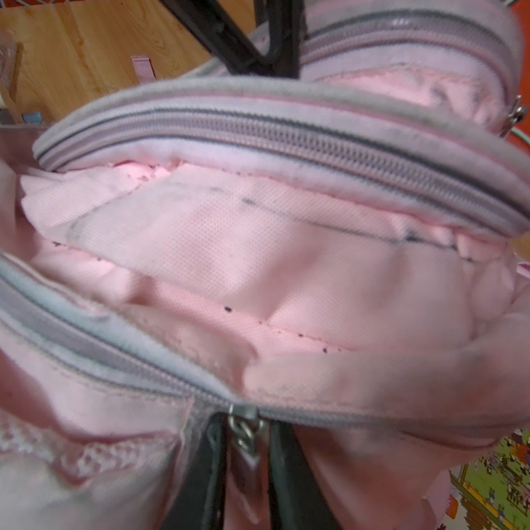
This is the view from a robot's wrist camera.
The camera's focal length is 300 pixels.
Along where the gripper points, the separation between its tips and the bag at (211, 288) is 1.4 cm.
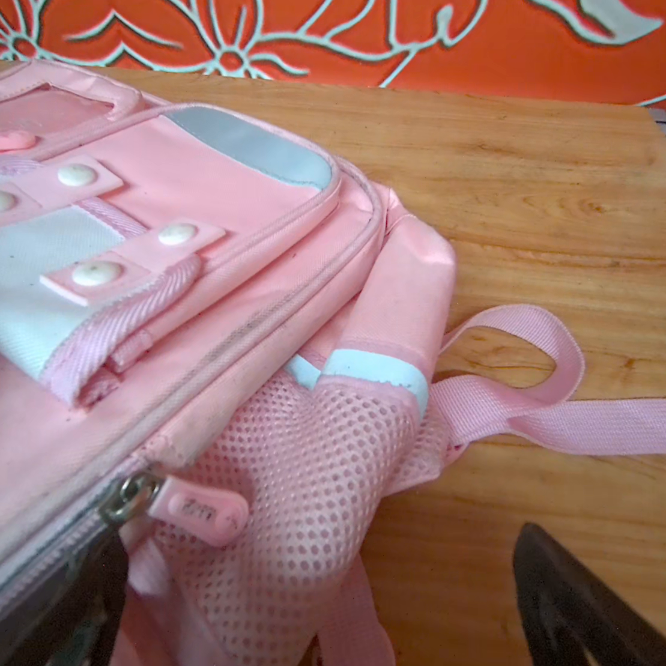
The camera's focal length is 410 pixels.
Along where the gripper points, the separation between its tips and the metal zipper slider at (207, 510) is 0.7 cm.
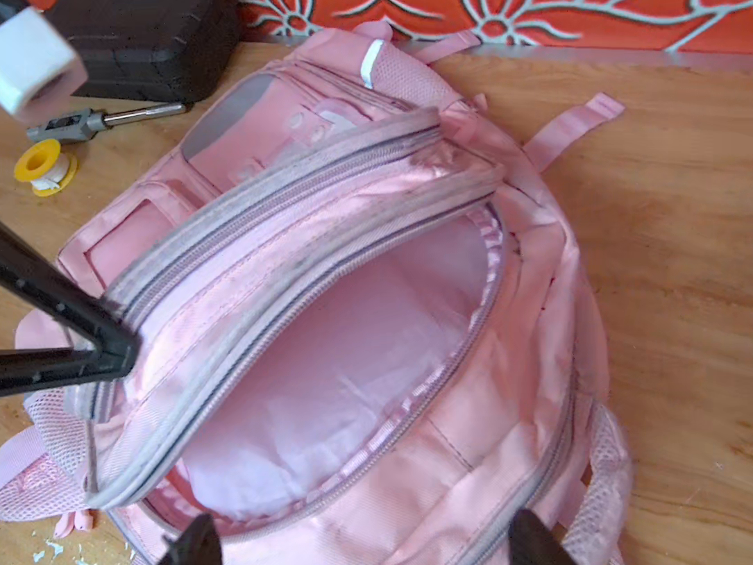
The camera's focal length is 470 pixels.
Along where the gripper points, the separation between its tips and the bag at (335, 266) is 9.3 cm.
